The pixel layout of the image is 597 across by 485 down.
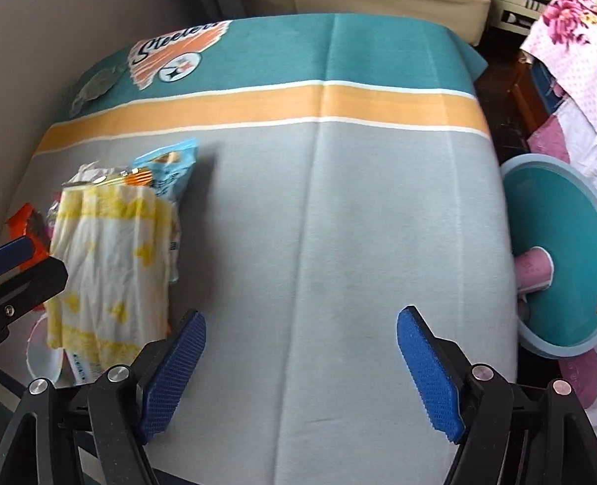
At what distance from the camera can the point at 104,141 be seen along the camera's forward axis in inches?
11.70

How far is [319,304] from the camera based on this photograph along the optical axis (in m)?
0.202

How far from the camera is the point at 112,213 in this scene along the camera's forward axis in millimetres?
173

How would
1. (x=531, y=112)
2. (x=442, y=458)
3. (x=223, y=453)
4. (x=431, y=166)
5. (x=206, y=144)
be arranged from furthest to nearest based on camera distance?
(x=531, y=112) → (x=206, y=144) → (x=431, y=166) → (x=223, y=453) → (x=442, y=458)

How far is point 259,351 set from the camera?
0.197 meters

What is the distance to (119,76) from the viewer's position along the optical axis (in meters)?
0.343

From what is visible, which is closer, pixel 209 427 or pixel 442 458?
pixel 442 458

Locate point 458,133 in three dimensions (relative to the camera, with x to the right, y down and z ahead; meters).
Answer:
(0.142, -0.096, 0.232)

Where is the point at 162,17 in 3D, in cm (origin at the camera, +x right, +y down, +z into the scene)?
(-41.3, -67.1, 66.1)

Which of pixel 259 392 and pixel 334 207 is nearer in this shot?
pixel 259 392

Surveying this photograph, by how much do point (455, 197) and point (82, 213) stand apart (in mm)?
286

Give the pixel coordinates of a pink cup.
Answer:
(532, 266)

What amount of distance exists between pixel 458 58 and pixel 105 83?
463 mm

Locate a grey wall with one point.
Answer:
(10,39)

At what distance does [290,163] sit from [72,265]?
194mm

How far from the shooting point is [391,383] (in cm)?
17.7

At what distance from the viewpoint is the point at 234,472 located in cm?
16.7

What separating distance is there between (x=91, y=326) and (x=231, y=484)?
0.496 ft

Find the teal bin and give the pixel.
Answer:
(574, 237)

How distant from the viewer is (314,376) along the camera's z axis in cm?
18.6
